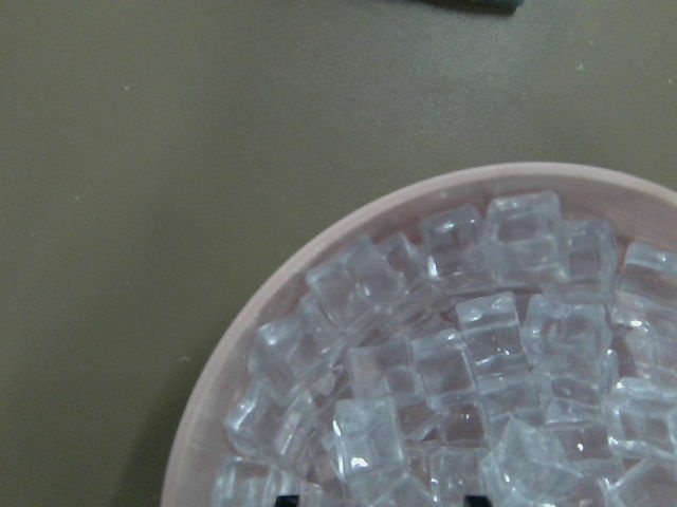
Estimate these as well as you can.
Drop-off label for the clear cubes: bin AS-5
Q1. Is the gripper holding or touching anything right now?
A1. Can't tell, only dark tips visible

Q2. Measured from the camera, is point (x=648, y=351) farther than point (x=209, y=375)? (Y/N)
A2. Y.

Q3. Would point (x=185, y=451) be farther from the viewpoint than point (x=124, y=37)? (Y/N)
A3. N.

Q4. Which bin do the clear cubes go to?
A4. AS-5

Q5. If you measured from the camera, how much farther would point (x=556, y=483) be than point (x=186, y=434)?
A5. 4.1 cm.

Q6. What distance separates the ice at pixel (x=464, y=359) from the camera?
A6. 18.0 cm.

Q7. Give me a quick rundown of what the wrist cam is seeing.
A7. A pale pink round container full of small clear cubes sits on a plain grey-brown surface, partly cut off at the right and bottom. A dark green edge of something pokes in at the top. Two small dark tips show at the bottom edge, probably the gripper.

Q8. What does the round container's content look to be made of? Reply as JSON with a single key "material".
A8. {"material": "clear plastic or ice"}

